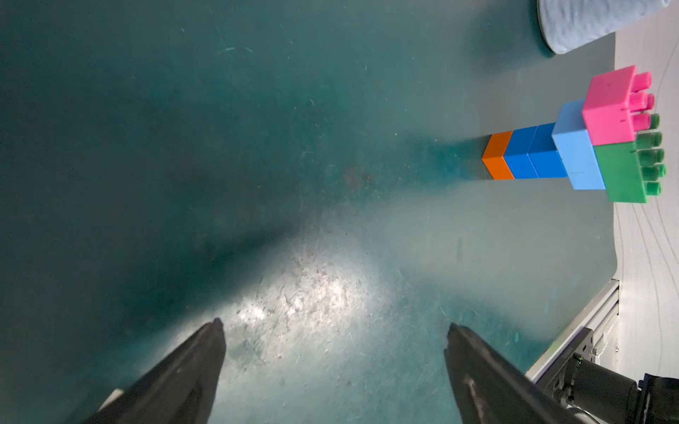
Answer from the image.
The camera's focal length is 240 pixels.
dist the pale blue mug at (588, 22) to the light blue block at (573, 150)? No need to be exact.
Answer: Around 184 mm, point to point.
What depth does the camera see the light blue block at? No need to be exact.
Answer: 175 mm, roughly.
The light blue block — how long is it? No need to be exact.
Answer: It's about 66 mm long.
